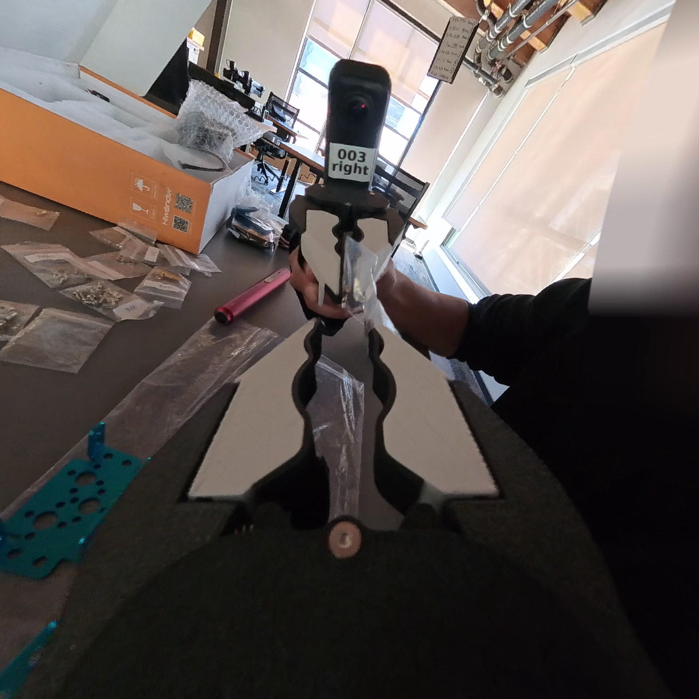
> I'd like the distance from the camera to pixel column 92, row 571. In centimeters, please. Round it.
Around 5 centimeters
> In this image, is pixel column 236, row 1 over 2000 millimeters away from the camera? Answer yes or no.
Yes
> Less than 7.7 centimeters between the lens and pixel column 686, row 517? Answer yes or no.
No
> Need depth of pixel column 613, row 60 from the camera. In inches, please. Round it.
Around 105 inches
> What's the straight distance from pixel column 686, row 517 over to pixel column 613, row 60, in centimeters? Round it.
Around 428 centimeters
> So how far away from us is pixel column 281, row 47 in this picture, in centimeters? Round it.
Around 464 centimeters
